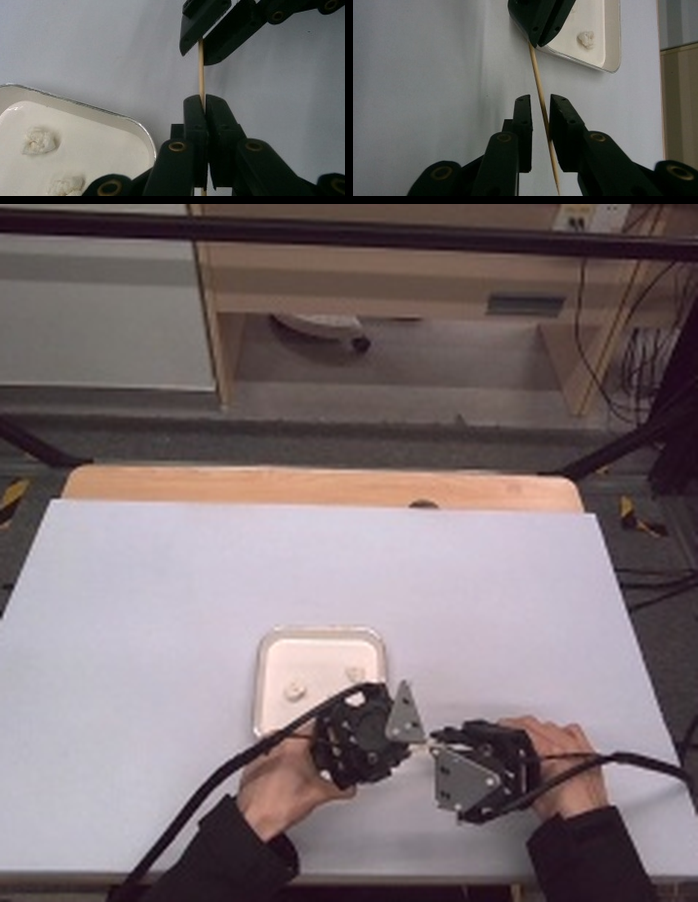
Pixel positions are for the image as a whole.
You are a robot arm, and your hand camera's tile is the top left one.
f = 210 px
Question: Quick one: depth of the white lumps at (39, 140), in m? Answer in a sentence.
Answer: The camera is separated from the white lumps at (39, 140) by 0.160 metres.

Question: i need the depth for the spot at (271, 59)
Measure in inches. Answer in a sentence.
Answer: In camera coordinates, the spot at (271, 59) has a depth of 6.1 inches.

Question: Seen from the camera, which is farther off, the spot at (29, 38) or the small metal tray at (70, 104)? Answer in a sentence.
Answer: Checking the spot at (29, 38) against the small metal tray at (70, 104), the farther from the camera turns out to be the spot at (29, 38).

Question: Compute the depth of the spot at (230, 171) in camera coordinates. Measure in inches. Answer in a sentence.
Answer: The estimated depth of the spot at (230, 171) from the camera is 2.8 inches.

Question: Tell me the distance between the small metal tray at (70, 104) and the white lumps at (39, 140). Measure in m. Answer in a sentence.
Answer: A straight line from the small metal tray at (70, 104) to the white lumps at (39, 140) would be 0.040 metres long.

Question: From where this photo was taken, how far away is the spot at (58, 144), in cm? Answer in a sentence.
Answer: The depth of the spot at (58, 144) is 16.0 centimetres.

